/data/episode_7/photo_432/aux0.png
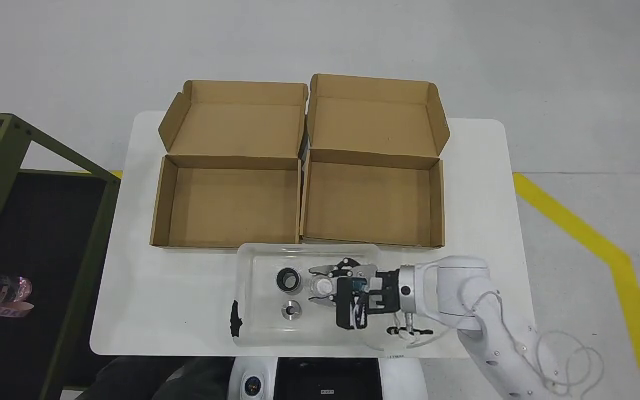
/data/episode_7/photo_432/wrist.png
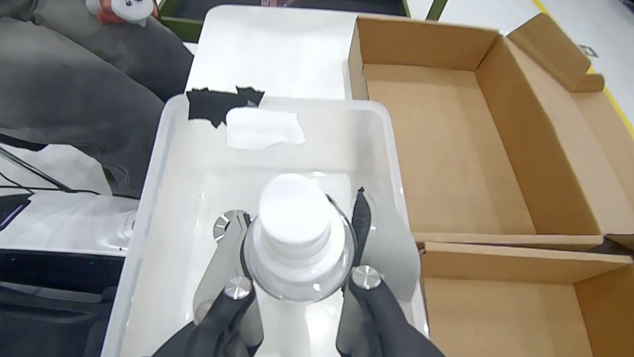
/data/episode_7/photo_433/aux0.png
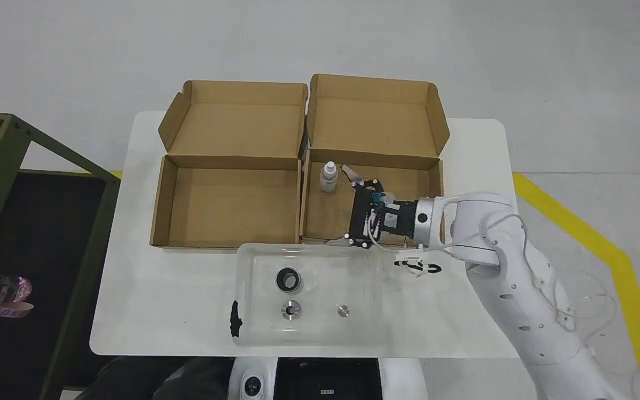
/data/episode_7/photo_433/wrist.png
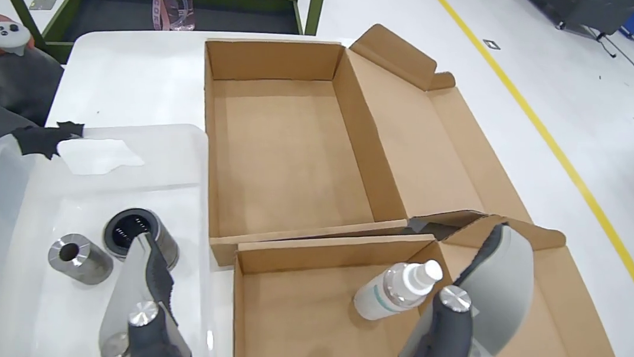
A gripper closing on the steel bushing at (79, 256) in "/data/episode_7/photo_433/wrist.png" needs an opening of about 3.8 cm.
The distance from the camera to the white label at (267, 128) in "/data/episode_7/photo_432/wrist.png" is 27.3 cm.
